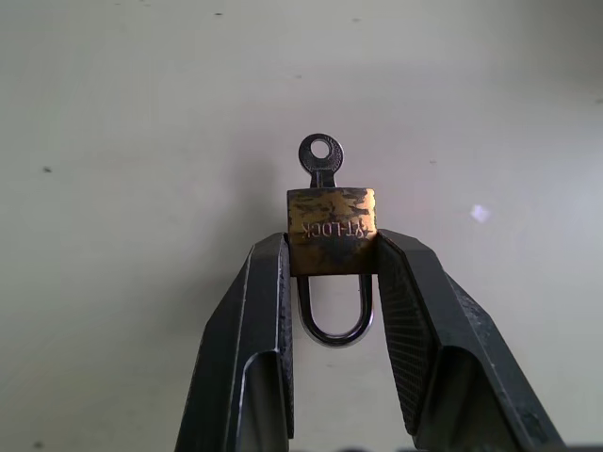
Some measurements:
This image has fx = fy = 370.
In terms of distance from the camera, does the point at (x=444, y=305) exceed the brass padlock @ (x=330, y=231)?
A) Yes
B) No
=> B
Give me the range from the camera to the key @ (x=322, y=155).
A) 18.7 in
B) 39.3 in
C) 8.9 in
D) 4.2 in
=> D
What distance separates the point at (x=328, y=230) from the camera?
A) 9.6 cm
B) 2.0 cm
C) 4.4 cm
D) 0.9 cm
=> A
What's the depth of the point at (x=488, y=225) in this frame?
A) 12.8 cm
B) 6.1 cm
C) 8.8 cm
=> A
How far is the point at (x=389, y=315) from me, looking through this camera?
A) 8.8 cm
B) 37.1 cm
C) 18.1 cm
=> A
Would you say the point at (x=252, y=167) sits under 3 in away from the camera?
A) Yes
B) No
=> B
